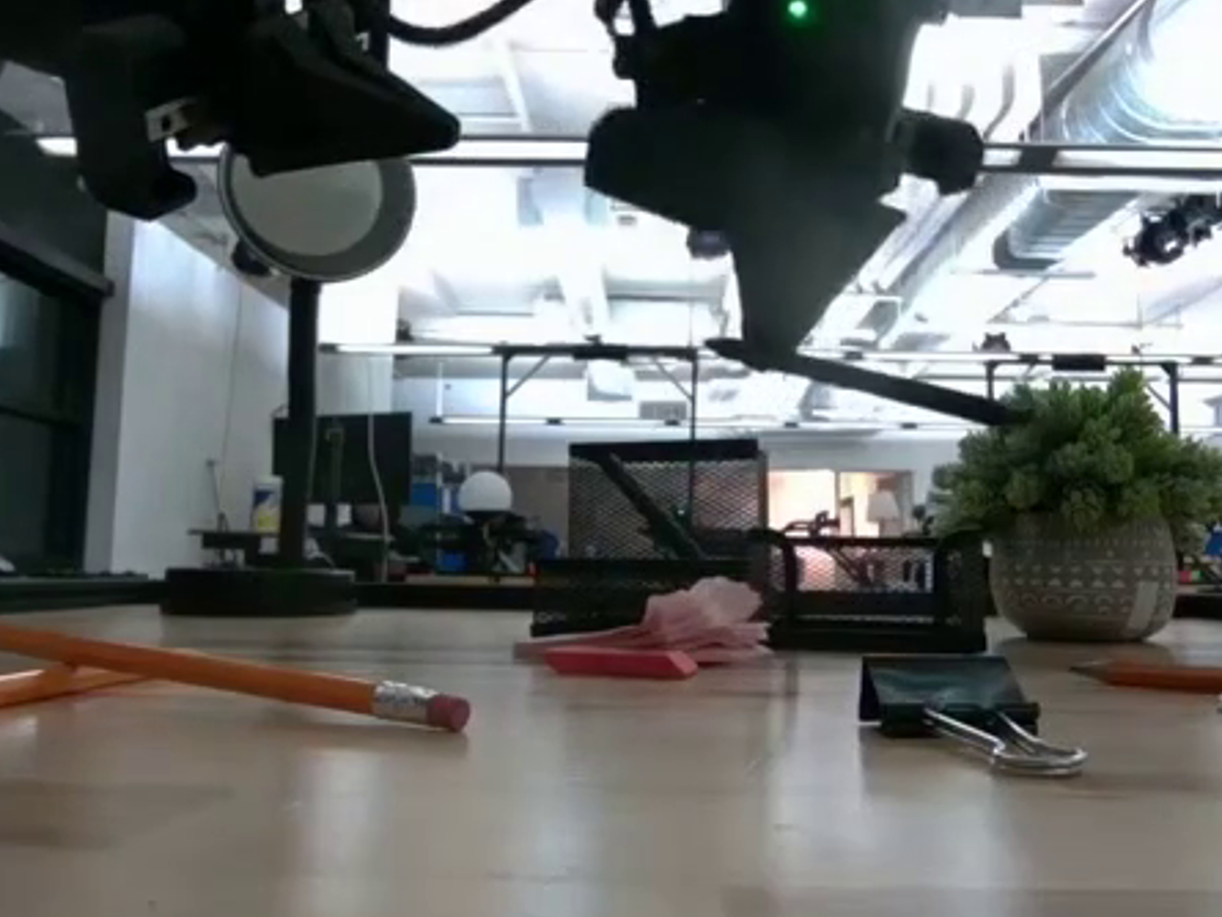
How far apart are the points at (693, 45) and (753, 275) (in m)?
0.087
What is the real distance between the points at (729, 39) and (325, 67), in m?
0.158
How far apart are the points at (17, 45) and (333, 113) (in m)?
0.131
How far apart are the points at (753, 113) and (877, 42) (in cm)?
4.9
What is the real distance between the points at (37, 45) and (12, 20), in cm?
1.1
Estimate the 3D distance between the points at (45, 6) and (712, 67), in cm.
26.0
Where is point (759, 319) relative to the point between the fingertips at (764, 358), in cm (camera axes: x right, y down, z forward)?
-0.4, -1.3, -1.8
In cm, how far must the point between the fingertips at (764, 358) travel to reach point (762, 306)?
2.9
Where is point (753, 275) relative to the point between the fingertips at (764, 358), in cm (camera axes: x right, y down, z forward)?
-0.8, -2.9, -2.8
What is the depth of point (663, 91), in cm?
35.3
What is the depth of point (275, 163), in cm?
36.4
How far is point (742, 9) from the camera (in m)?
0.317
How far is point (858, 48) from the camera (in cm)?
29.8
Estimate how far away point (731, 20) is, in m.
0.320
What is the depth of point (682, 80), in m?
0.339
